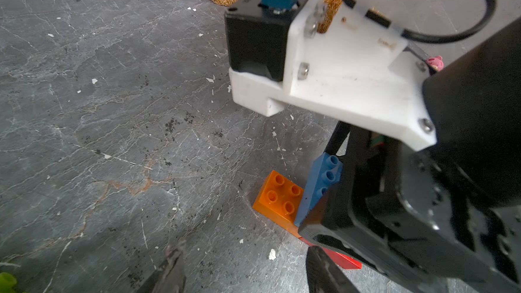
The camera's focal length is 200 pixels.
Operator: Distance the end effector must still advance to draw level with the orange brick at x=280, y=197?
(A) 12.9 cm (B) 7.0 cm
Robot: (B) 7.0 cm
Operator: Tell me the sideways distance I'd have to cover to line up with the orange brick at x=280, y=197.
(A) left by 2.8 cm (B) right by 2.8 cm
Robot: (B) right by 2.8 cm
